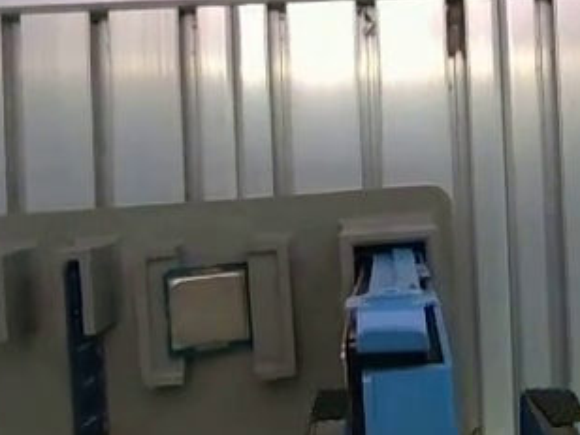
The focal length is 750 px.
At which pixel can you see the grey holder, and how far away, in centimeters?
[31, 418], 35.2 centimeters

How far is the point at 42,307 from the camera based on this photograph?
34.5 centimetres

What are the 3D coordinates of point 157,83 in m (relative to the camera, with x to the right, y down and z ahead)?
(-0.059, -0.060, 0.342)

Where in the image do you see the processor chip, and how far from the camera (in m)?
[206,309], 0.328 m

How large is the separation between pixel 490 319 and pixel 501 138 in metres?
0.081

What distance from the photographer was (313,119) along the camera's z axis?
334mm

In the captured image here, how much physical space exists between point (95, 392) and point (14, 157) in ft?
0.367

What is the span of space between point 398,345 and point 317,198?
0.157 m

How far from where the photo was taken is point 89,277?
32.1cm

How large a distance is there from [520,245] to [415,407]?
0.171 meters

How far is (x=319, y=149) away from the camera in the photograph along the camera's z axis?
0.334 m

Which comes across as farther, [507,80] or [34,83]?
[34,83]

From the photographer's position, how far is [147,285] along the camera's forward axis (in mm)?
330

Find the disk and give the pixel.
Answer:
(402, 377)

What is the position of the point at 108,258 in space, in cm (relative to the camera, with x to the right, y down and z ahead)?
(-7.6, 1.7, 33.3)

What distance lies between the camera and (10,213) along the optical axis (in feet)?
1.141

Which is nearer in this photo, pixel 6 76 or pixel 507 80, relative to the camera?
pixel 507 80

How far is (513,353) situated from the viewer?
13.08 inches

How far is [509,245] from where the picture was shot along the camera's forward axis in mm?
328
